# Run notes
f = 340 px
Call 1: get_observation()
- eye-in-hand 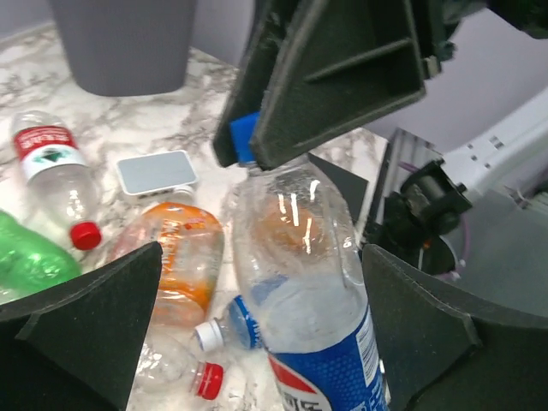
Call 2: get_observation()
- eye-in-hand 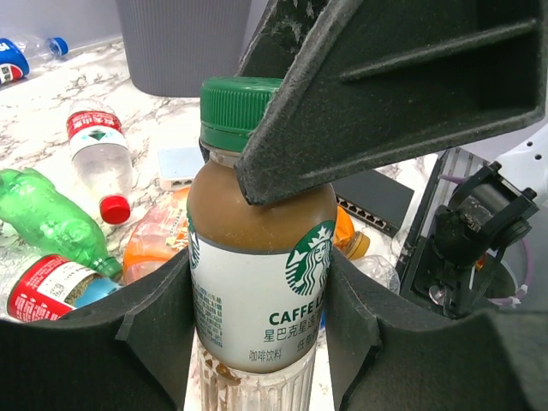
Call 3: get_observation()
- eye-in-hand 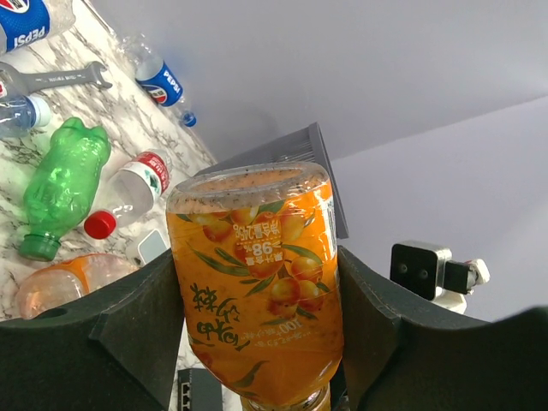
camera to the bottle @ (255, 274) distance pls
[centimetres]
Depth: 10.4cm.
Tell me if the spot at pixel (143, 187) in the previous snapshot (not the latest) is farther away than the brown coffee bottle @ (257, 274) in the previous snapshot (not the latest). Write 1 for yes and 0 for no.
1
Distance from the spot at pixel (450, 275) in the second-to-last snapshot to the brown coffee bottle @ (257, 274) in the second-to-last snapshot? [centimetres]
I get 44.0cm.
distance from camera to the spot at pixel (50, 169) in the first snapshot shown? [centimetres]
About 39.8cm.
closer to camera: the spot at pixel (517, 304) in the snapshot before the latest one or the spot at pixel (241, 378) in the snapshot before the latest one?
Pretty sure it's the spot at pixel (241, 378) in the snapshot before the latest one.
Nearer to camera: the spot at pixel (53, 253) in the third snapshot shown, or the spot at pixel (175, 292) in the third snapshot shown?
The spot at pixel (175, 292) in the third snapshot shown sits closer.
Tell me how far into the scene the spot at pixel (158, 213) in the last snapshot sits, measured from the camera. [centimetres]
Maybe 58.7cm.
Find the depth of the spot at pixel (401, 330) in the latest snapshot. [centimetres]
Its depth is about 6.7cm.
